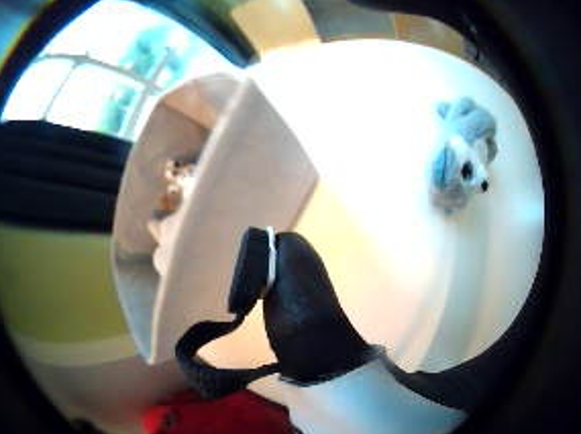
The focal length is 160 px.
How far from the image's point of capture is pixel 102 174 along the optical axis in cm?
27.9

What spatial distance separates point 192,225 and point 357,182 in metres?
0.203

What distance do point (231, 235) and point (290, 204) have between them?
0.084 meters

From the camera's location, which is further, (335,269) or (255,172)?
(335,269)

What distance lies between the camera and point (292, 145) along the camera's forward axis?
0.529 feet

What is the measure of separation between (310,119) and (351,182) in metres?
0.118

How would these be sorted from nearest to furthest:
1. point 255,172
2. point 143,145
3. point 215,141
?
point 215,141, point 255,172, point 143,145

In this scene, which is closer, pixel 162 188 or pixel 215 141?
pixel 215 141

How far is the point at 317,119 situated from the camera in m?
0.225

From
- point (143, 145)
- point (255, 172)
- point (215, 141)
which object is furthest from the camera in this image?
point (143, 145)

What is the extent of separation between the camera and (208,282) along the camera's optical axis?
0.484 ft

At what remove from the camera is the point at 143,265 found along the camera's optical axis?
9.91 inches

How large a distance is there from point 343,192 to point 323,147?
72 mm

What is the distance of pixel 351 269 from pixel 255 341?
0.202 m

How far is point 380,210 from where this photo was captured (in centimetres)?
20.2

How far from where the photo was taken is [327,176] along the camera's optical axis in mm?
222

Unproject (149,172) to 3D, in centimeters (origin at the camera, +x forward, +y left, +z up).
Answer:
(21.6, 26.6, 8.4)

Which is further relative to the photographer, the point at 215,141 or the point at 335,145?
the point at 335,145

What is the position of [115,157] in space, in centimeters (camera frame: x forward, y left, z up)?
(32.1, 64.1, 21.4)

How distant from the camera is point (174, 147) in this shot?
232mm

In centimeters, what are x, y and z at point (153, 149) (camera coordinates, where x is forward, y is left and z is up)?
(20.5, 25.0, 12.6)

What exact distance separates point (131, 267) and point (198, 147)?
1.046 feet

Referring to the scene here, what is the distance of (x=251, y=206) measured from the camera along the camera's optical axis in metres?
0.149
